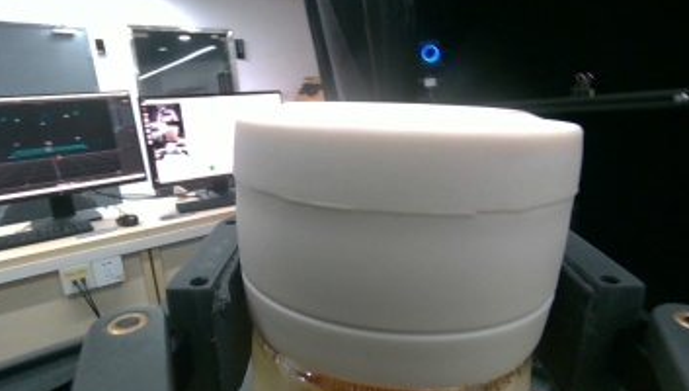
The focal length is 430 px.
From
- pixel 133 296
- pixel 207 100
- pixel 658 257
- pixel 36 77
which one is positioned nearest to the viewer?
pixel 658 257

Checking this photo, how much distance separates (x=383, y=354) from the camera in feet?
0.21

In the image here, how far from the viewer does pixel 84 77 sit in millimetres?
3103

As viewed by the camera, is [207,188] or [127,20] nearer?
[207,188]

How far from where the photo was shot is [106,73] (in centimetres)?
320.6

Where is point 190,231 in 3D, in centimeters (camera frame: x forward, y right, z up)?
(147.9, -53.9, -12.7)

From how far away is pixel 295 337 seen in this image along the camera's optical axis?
0.225 feet

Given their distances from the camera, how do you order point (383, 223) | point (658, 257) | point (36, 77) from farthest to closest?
point (36, 77) → point (658, 257) → point (383, 223)

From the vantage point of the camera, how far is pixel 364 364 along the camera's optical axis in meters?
0.07

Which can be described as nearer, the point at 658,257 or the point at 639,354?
the point at 639,354

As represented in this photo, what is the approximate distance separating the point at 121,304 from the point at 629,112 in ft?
5.11

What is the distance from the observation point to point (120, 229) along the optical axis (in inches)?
56.72

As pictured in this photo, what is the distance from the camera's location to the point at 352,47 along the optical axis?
156.3 cm

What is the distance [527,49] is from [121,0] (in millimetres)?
3172

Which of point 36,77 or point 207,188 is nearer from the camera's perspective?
point 207,188

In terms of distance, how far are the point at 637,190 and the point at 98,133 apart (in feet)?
5.85

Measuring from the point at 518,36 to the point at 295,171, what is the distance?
1406mm

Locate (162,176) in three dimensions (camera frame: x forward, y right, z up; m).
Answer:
(1.746, -0.747, 0.075)

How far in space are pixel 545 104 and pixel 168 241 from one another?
1252 millimetres

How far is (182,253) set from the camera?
4.854 ft

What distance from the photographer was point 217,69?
3.82 m

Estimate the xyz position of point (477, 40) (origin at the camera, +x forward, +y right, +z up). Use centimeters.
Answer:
(139.5, 43.0, 50.2)

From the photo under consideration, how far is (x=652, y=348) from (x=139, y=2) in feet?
12.98
